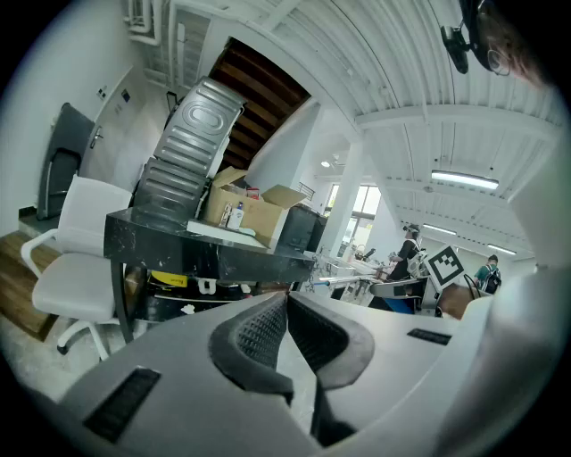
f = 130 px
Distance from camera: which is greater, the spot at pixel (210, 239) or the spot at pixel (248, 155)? The spot at pixel (248, 155).
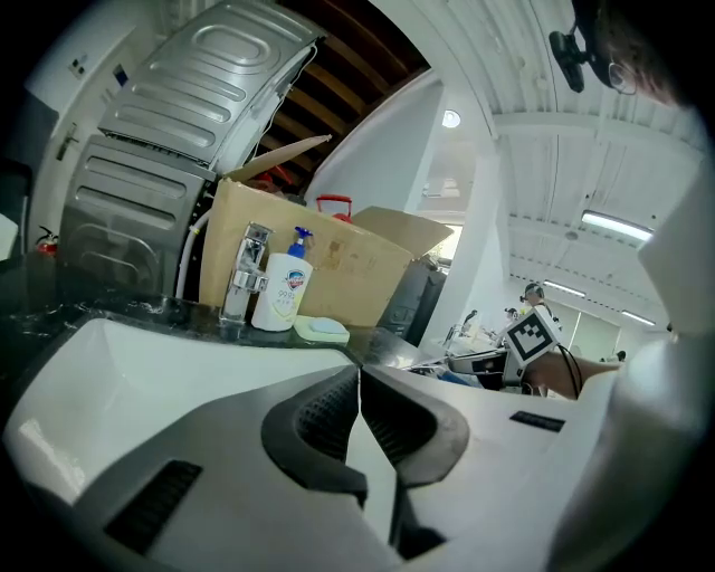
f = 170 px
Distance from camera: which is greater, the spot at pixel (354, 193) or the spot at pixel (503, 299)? The spot at pixel (503, 299).
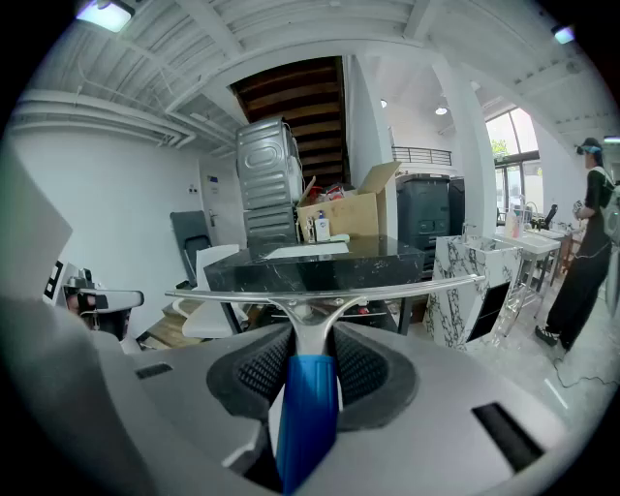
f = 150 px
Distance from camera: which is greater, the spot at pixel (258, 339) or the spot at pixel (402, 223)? The spot at pixel (402, 223).
